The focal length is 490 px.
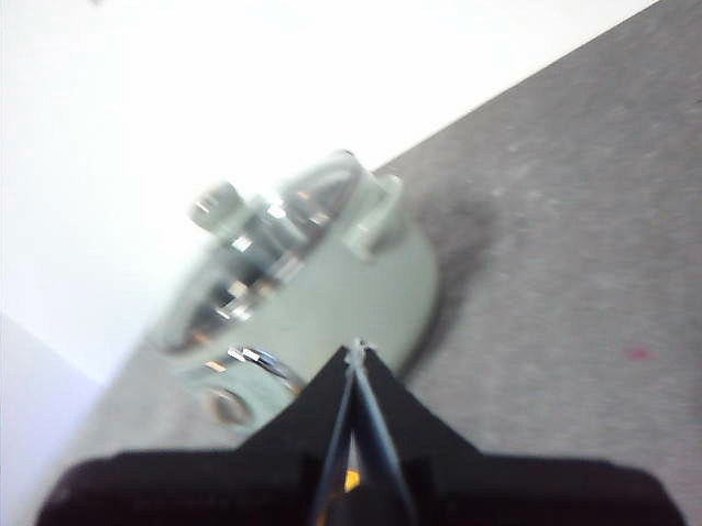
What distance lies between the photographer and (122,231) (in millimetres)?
934

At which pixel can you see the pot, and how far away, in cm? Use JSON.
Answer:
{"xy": [330, 296], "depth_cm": 35.3}

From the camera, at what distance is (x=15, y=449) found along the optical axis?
2.977 ft

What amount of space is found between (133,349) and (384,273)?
0.848 metres

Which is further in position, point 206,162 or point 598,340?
point 206,162

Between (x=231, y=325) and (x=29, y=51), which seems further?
(x=29, y=51)

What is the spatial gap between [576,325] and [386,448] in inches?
11.05

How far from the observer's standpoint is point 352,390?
0.106m

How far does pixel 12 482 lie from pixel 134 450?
40.6 centimetres

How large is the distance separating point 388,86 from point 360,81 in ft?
0.142

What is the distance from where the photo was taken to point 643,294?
12.08 inches

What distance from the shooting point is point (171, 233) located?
0.933 meters

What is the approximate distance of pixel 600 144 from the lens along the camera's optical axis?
45.4 centimetres

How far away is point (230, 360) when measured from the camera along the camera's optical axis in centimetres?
35.3

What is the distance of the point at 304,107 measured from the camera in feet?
2.551

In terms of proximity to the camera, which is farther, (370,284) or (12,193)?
(12,193)

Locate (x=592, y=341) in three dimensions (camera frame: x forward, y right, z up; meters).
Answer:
(0.307, 0.150, -0.049)

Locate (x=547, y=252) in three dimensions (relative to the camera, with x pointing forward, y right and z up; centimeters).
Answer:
(39.5, 15.7, 0.8)
